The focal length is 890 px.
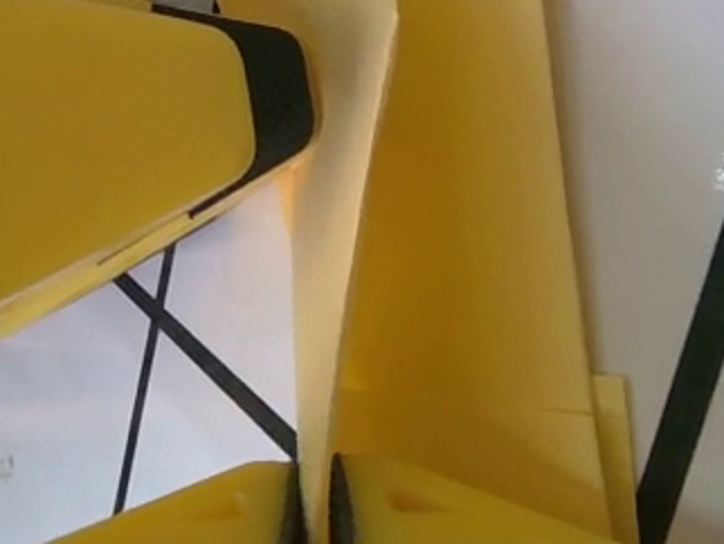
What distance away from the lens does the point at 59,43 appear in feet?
0.252

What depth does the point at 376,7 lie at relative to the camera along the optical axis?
10.1 centimetres

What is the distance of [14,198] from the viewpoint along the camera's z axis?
0.076 metres

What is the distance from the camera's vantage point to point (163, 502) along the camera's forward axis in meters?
0.080

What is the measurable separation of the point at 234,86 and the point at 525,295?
37mm

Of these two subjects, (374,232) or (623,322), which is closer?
(623,322)

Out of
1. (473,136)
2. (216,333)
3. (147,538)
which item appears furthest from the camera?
(216,333)

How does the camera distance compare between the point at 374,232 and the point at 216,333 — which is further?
the point at 216,333

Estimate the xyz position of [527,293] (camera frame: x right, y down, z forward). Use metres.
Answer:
(0.017, 0.002, 0.094)

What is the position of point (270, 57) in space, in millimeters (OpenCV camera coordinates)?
(-11, -26, 105)

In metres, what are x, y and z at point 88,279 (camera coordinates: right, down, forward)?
(-0.040, 0.001, 0.128)

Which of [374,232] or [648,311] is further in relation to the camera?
[374,232]

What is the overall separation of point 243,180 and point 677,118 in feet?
0.177

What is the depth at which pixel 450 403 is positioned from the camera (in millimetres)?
102

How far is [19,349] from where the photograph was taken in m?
0.224

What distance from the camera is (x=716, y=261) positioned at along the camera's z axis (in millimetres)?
79

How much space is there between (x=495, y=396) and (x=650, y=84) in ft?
0.117

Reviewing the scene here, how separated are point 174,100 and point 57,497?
14.4cm

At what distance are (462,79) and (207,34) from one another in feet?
0.098

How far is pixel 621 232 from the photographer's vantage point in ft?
0.285

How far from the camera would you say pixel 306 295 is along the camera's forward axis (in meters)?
0.118

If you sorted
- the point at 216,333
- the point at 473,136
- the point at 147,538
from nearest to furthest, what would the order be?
the point at 147,538 < the point at 473,136 < the point at 216,333
